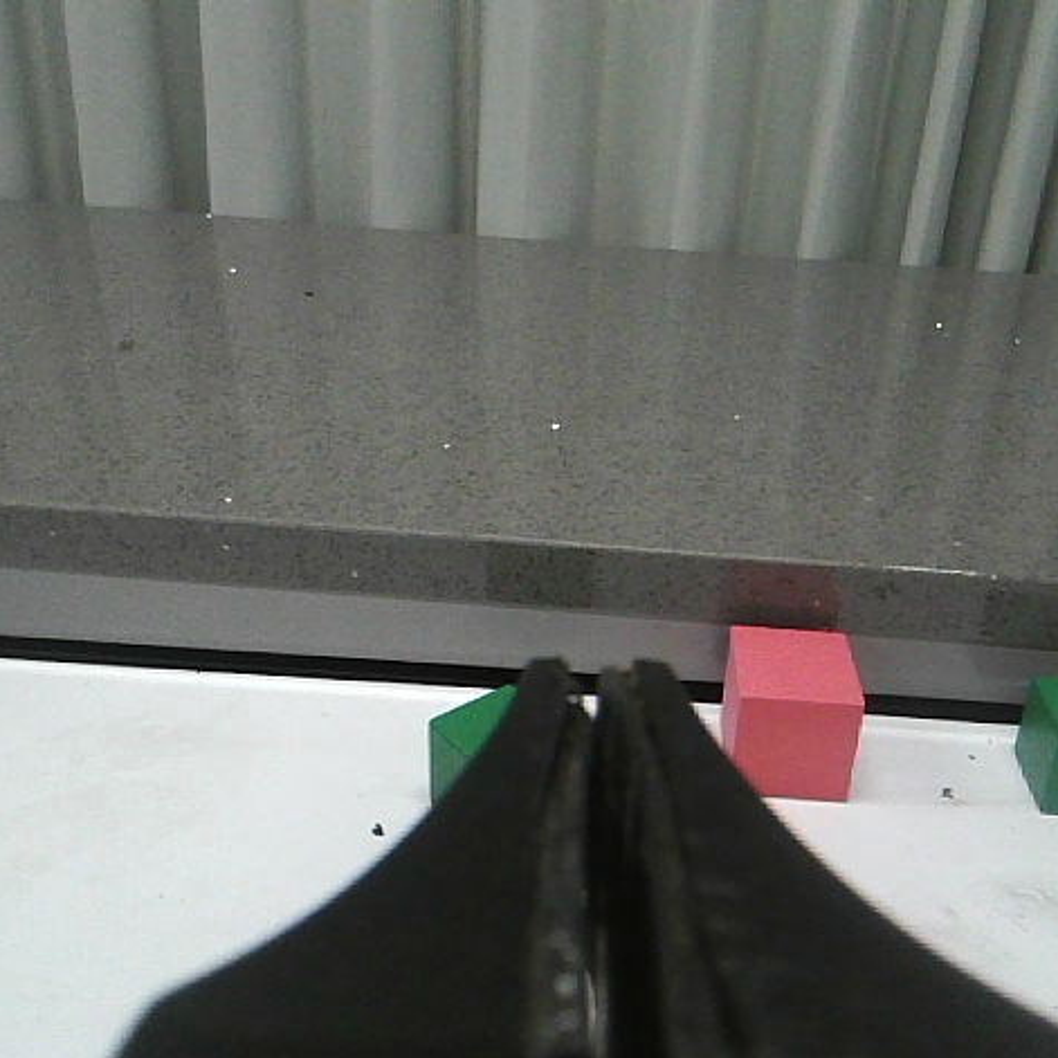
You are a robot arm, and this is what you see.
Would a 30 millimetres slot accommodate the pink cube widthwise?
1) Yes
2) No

2

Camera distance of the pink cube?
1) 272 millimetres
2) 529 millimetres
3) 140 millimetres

2

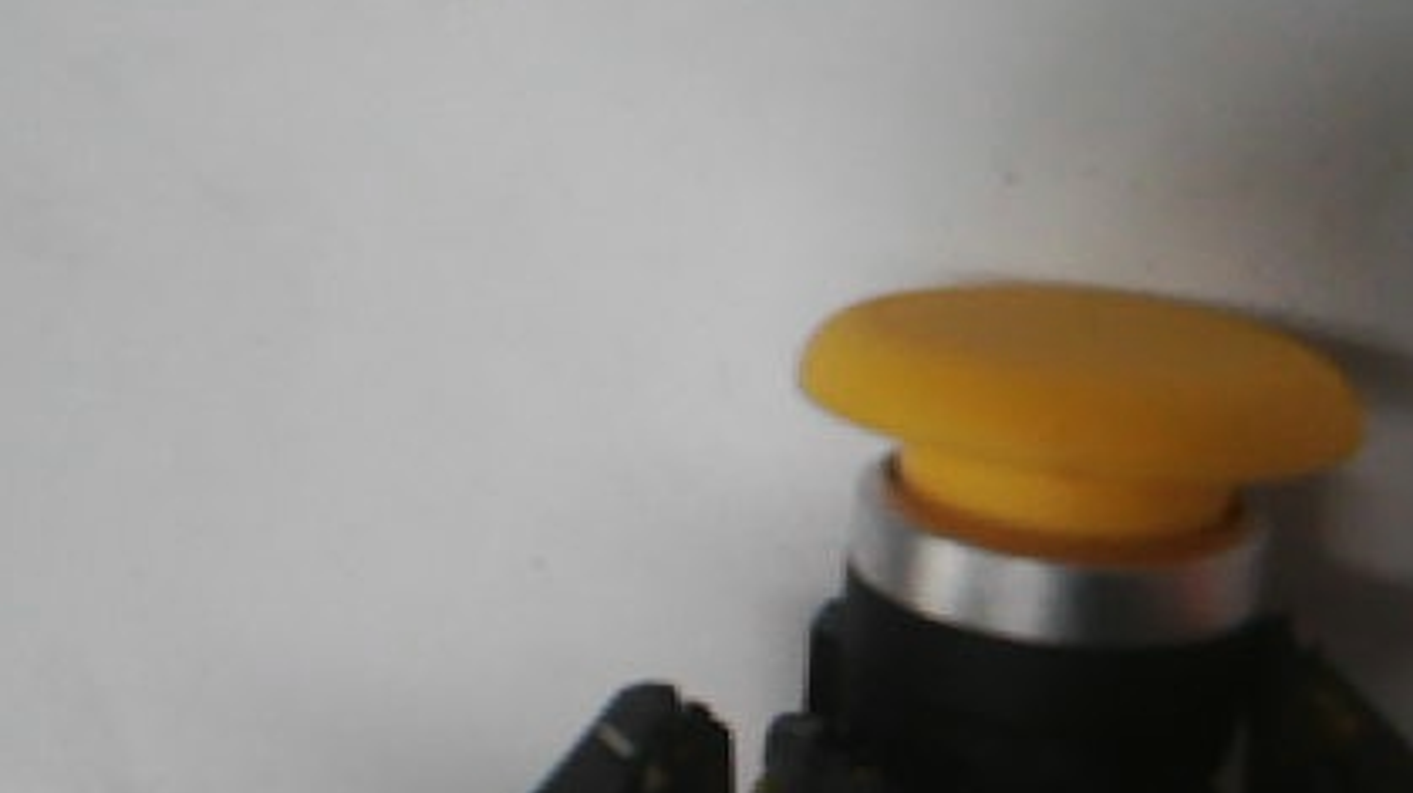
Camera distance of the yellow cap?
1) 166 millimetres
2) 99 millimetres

2

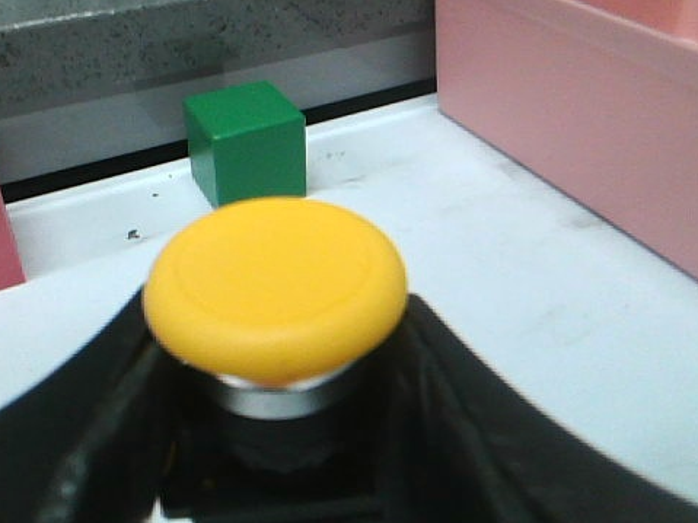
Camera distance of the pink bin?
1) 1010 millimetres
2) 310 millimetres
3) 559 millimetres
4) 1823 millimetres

2

